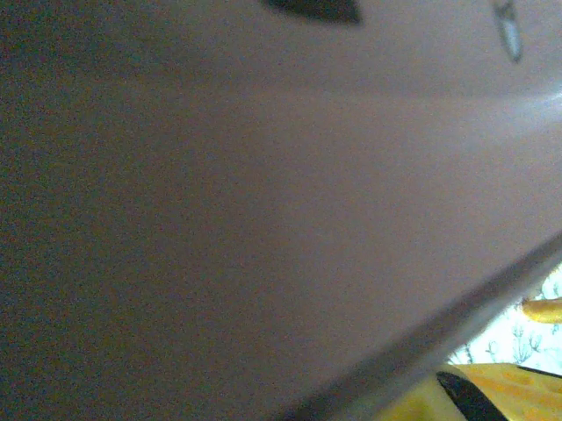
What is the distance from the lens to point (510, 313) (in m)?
0.196
